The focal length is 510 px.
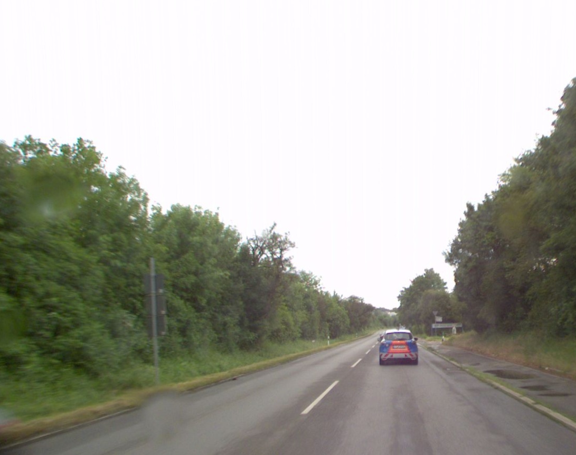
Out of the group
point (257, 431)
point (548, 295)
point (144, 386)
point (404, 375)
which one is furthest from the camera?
point (548, 295)

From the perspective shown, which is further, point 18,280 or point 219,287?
point 219,287

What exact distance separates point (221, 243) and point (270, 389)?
24078 millimetres

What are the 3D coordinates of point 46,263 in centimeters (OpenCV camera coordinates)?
(-718, 124, 1750)

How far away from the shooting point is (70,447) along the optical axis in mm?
5280

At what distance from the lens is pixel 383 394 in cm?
1120

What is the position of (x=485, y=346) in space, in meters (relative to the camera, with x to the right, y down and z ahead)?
(10.72, 6.19, 25.78)

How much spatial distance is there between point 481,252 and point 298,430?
26.3 m

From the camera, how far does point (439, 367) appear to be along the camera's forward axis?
61.7ft

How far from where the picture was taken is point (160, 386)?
15.3m

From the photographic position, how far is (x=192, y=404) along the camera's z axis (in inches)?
479

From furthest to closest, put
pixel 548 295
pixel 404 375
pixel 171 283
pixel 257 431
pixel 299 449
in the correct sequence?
pixel 171 283 → pixel 548 295 → pixel 404 375 → pixel 257 431 → pixel 299 449

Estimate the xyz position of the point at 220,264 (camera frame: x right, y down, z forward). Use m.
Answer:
(-3.88, 2.36, 33.10)

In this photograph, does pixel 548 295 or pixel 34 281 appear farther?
pixel 548 295

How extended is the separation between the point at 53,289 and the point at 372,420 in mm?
12029

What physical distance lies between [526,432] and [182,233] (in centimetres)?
2737

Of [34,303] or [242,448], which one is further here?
[34,303]

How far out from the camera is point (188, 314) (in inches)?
1061

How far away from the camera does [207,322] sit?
100ft

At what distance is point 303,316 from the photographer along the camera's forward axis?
58515mm

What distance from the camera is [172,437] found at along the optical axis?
797 centimetres

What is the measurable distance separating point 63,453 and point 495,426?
5708mm

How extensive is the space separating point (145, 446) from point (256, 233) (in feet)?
105
